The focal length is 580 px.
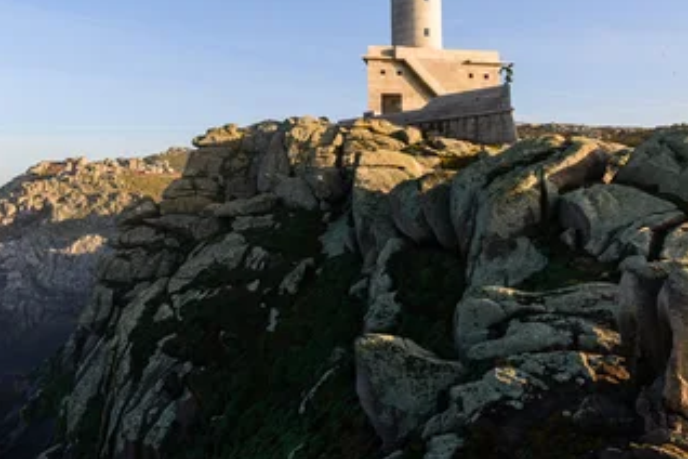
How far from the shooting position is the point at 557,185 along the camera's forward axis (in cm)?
2055

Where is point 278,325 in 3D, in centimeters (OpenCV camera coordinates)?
(-297, 408, 2544)

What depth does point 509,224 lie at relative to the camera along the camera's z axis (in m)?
19.6

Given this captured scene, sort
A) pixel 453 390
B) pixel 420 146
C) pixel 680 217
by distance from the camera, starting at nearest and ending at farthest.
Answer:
pixel 453 390 < pixel 680 217 < pixel 420 146

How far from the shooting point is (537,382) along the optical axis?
13203mm

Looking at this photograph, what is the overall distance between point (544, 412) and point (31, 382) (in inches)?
1642

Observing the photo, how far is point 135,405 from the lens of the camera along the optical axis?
994 inches

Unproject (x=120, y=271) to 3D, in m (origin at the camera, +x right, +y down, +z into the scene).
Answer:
(-14.25, 2.70, 35.54)

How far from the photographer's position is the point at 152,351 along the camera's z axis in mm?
27208

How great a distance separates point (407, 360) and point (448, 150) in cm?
1954

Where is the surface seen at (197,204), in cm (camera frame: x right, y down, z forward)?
(-966, -164, 3719)

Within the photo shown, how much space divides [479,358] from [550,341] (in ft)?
5.26

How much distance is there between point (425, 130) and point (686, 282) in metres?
30.9

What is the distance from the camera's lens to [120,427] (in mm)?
24967

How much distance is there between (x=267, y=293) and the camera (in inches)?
1100

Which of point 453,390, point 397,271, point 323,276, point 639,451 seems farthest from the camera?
point 323,276

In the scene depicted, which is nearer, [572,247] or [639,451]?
[639,451]

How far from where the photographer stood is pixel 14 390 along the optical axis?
1650 inches

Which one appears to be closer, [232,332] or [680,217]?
[680,217]

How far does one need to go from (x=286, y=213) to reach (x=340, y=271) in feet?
24.9

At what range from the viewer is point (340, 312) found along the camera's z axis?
24.1 metres

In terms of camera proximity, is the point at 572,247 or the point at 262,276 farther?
the point at 262,276

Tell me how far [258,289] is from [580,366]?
17.5 meters
